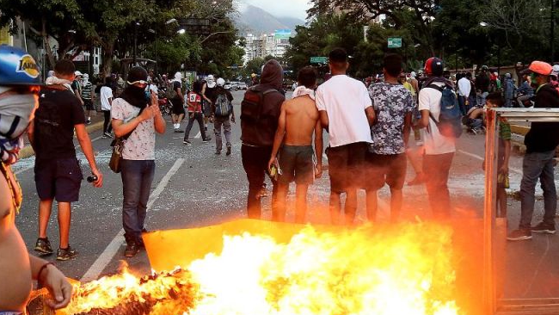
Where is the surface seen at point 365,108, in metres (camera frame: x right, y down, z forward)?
(0.84, -0.49, 7.38)

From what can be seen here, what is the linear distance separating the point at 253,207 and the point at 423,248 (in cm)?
292

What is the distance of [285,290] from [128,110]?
288 cm

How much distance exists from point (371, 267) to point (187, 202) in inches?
222

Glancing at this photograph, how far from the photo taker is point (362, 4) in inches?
2443

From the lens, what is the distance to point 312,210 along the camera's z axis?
979 centimetres

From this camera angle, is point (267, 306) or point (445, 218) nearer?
point (267, 306)

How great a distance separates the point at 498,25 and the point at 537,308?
42.6 metres

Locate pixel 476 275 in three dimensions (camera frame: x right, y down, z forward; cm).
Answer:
(165, 99, 633)

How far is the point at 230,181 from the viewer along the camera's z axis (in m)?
12.5

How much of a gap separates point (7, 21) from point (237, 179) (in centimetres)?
2073

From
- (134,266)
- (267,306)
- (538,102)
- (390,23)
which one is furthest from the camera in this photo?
(390,23)

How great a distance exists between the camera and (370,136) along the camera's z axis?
7.43 meters

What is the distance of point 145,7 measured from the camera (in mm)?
29574

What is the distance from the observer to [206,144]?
62.4ft

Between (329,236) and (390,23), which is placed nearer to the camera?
(329,236)

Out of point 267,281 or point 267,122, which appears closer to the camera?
point 267,281

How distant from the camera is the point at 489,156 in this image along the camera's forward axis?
5218 millimetres

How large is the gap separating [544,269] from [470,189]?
16.2 ft

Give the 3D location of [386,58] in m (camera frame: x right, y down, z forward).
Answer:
(1.07, -0.99, 7.52)

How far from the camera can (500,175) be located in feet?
17.7

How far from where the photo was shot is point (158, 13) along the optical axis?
3160 cm

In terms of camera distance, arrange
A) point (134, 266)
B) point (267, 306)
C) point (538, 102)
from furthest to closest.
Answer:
1. point (538, 102)
2. point (134, 266)
3. point (267, 306)
